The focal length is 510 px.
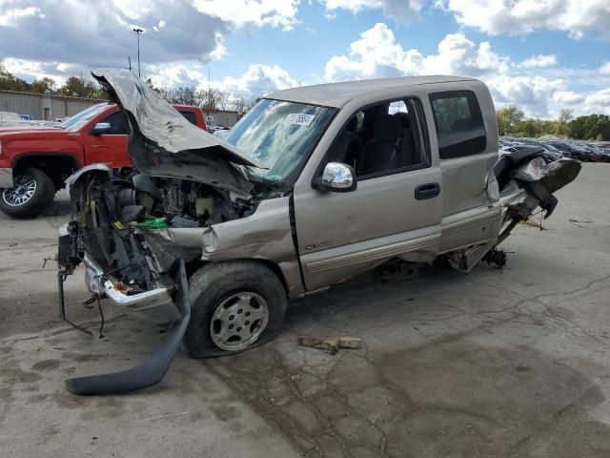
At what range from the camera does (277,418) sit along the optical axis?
309 centimetres

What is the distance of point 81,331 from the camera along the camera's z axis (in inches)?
165

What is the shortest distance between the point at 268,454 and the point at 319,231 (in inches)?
66.6

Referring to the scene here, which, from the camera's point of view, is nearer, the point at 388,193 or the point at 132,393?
the point at 132,393

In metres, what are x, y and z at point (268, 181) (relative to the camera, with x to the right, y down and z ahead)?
(-0.28, -0.36, 3.93)

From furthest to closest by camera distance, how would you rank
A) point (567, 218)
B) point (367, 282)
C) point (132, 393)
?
point (567, 218), point (367, 282), point (132, 393)

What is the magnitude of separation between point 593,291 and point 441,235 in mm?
2296

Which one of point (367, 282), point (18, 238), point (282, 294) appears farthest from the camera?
point (18, 238)

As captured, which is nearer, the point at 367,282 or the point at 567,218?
the point at 367,282

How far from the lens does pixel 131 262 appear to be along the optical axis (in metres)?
3.63

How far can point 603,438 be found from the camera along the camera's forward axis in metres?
3.00

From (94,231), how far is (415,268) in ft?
9.97

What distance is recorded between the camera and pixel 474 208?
490 cm

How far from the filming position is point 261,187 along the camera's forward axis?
3908 mm

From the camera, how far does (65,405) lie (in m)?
3.14

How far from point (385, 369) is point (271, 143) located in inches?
81.2

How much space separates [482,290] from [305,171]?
277 cm

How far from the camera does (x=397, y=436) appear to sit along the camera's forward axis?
2.96m

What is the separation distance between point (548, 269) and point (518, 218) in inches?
43.9

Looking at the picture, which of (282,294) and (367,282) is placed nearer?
(282,294)

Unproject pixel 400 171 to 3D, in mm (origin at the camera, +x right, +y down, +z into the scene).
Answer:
(803, -483, 4297)

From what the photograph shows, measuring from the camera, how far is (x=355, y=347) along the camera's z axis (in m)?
4.04

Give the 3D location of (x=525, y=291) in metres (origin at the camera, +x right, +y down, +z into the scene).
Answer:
(2.40, 0.68, 5.58)
